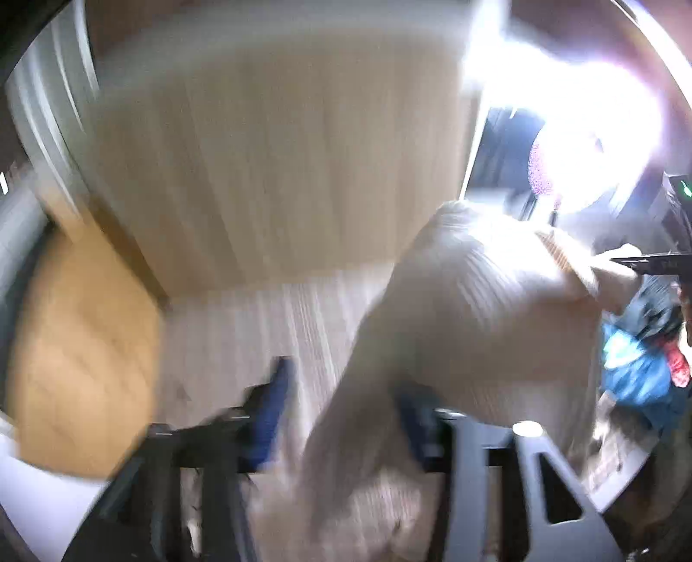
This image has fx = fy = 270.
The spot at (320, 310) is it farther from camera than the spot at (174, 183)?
yes
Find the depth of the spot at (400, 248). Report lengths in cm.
The depth at the spot at (400, 248) is 47.0 cm.
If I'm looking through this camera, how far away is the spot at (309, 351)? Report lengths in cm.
Relative to the camera, the spot at (309, 351) sits at a depth of 41.2 cm.
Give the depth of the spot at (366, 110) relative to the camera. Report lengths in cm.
The spot at (366, 110) lies at roughly 29.5 cm from the camera.
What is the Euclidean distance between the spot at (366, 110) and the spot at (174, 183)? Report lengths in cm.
The Euclidean distance from the spot at (366, 110) to the spot at (174, 183) measures 29.0 cm.
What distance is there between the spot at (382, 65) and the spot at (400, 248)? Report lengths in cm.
Going straight from the spot at (382, 65) to the spot at (400, 248) covers 31.4 cm.
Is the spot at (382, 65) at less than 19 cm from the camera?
no
